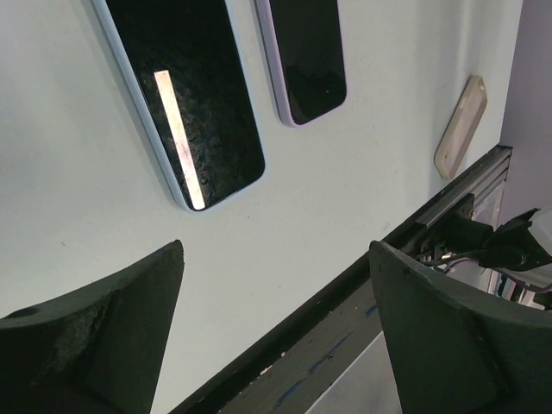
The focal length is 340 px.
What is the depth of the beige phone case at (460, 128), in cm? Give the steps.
Physical span ≈ 15.8 cm
Edge pixels: (440, 173), (482, 82)
Apparent span = √((482 − 440)² + (173 − 82)²) = 100 px
Distance = focal length × physical span / apparent span = 340 × 15.8 / 100 = 53.7 cm
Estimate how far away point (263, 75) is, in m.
0.250
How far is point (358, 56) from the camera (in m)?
0.316
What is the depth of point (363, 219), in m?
0.399
